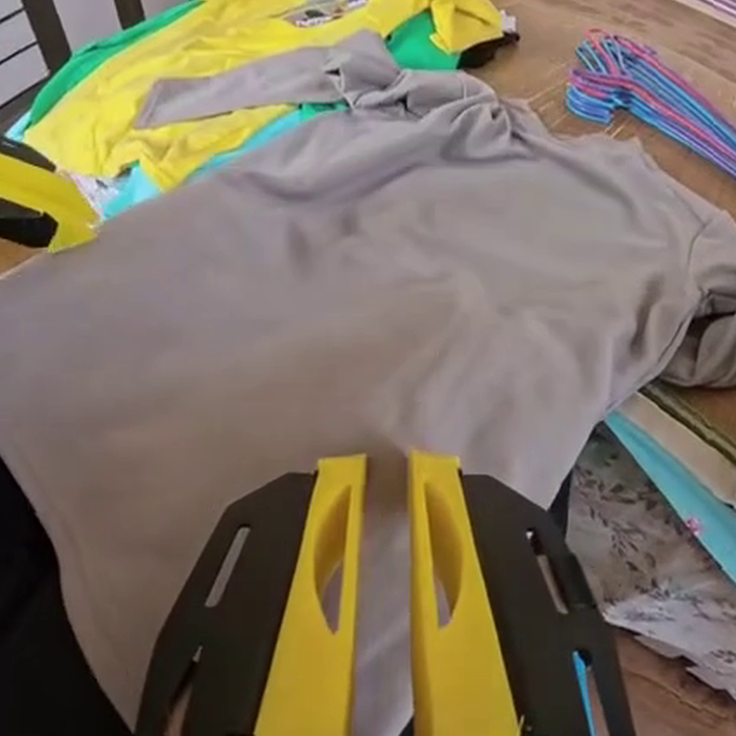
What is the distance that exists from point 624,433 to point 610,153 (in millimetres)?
350

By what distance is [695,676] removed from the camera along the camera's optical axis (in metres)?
0.66

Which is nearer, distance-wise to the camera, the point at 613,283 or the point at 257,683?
the point at 257,683

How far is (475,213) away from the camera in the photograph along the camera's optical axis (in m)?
0.45

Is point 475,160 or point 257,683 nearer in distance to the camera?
point 257,683

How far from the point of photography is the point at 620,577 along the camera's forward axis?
1.505ft

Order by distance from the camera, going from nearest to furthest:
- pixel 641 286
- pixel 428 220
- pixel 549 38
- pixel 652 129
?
pixel 641 286
pixel 428 220
pixel 652 129
pixel 549 38

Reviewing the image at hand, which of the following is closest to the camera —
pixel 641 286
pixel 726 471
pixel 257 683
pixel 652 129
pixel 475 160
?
pixel 257 683

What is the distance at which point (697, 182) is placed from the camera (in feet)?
1.80

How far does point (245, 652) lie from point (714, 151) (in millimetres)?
795

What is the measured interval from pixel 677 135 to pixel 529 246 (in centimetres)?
44.5

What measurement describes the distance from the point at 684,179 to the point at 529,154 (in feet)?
0.79

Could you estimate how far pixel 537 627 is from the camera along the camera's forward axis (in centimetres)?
6.8

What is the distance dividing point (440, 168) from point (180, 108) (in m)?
0.35

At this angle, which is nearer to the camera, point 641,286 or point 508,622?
point 508,622

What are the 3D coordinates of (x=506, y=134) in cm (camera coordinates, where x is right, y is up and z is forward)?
(15.0, 26.7, 51.1)

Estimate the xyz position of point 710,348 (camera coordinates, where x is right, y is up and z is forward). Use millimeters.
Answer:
(272, 27, 333)

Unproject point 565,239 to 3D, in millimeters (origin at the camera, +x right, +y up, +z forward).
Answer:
(177, 122, 421)

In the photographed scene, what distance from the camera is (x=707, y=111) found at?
621mm

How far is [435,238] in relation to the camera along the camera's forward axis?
1.367 ft

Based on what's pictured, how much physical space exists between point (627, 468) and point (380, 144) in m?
0.39

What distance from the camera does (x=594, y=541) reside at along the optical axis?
0.47m

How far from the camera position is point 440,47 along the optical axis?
65.9 centimetres
